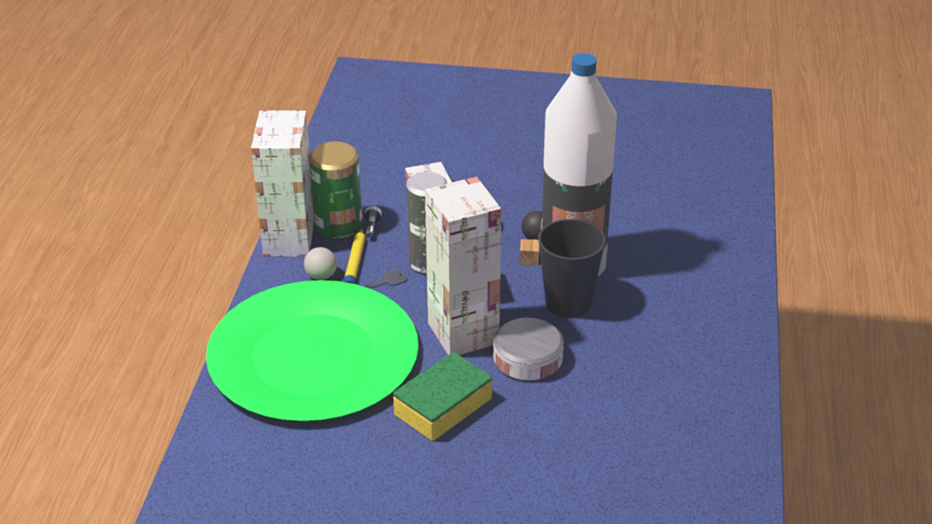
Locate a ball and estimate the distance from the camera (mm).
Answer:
[320,263], 1887 mm

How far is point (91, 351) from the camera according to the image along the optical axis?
2.779 meters

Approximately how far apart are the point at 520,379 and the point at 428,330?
148mm

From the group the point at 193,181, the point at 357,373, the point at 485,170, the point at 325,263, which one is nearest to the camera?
the point at 357,373

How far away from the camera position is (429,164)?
6.844 ft

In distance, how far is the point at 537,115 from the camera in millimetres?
2235

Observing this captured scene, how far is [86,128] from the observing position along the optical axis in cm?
340.0

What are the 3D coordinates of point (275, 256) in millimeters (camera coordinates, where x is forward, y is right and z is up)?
(1955, -256, 7)

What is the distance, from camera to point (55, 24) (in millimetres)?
3796

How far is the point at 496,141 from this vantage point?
7.142 ft

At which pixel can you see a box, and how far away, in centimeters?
(283, 183), 188.0 centimeters

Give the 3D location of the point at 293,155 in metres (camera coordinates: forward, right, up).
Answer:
(1.854, -0.221, 0.136)

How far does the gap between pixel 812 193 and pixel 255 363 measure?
69.23 inches

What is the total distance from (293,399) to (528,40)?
2.164 m

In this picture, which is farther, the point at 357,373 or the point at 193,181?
the point at 193,181

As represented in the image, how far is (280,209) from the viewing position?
6.254ft

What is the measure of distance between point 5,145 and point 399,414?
77.22 inches

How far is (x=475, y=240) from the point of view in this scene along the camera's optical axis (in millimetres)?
1699

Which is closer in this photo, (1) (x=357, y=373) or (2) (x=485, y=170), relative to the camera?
(1) (x=357, y=373)
